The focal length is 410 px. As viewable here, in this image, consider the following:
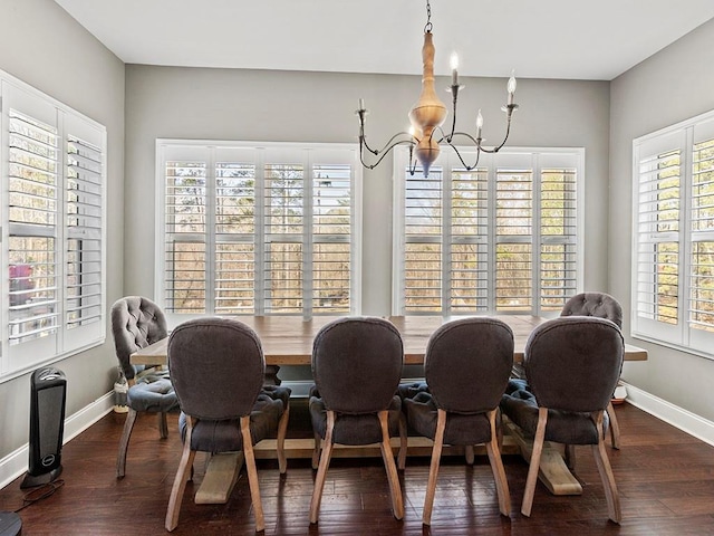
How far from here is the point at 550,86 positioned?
384cm

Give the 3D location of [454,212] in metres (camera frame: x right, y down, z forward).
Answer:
(0.90, -0.51, 3.80)

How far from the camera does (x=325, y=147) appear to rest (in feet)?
12.1

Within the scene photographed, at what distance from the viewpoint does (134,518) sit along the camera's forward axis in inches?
77.9

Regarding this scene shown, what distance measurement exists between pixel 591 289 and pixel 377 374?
117 inches

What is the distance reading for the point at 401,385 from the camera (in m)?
2.51

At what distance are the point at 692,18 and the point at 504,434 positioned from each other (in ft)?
10.3

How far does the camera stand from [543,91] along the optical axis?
3840 mm

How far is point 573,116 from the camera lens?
3869mm

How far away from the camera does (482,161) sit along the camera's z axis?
3.83 metres

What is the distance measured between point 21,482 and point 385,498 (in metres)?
1.99

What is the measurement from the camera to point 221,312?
3.69m

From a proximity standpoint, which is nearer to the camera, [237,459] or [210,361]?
[210,361]

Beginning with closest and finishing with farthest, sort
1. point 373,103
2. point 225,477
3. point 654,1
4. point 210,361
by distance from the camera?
point 210,361 < point 225,477 < point 654,1 < point 373,103

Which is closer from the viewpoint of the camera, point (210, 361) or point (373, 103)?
point (210, 361)

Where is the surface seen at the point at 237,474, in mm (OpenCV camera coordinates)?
(-663, 1138, 2266)

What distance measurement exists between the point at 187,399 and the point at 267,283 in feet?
6.31

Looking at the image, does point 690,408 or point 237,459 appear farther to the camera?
point 690,408

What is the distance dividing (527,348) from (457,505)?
0.88 m

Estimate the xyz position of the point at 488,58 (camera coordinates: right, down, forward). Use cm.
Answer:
(109, -174, 341)

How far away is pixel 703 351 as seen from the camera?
2.92 metres

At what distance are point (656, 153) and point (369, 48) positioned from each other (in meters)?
2.48

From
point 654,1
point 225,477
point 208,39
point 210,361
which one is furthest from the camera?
point 208,39
